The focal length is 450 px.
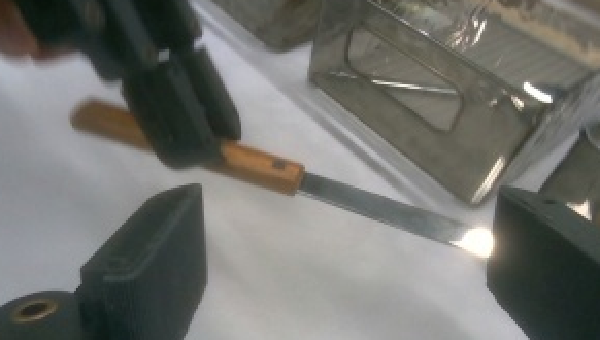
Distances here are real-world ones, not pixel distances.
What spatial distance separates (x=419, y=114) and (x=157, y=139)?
0.501ft

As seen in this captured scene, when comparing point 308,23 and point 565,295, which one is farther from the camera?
point 308,23

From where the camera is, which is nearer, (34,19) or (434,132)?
(34,19)

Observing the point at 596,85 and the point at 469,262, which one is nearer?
the point at 469,262

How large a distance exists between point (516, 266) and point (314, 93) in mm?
240

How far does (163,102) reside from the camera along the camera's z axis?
0.511ft

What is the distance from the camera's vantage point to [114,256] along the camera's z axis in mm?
70

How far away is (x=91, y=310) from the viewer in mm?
66

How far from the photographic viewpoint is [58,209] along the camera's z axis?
21.5 cm

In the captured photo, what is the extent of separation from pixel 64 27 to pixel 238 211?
128mm

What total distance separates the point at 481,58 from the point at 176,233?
36.8 cm

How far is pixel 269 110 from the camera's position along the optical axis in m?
0.294

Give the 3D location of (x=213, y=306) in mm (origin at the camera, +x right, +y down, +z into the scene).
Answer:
(-37, 59, 192)

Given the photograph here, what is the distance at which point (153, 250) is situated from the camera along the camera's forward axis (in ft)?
0.235

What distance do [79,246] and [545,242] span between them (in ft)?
0.624

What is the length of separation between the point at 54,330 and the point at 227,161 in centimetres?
12.3

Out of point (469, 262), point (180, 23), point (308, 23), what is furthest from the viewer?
point (308, 23)

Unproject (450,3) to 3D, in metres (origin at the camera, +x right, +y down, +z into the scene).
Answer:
(0.133, -0.147, 0.396)

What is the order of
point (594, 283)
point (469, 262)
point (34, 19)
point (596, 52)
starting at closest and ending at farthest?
point (594, 283) → point (34, 19) → point (469, 262) → point (596, 52)

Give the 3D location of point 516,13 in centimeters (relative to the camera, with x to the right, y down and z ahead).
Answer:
(21.3, -15.4, 44.0)

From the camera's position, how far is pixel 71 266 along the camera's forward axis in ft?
0.638

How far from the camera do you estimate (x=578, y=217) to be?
8.3 centimetres

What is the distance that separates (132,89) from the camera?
0.498ft
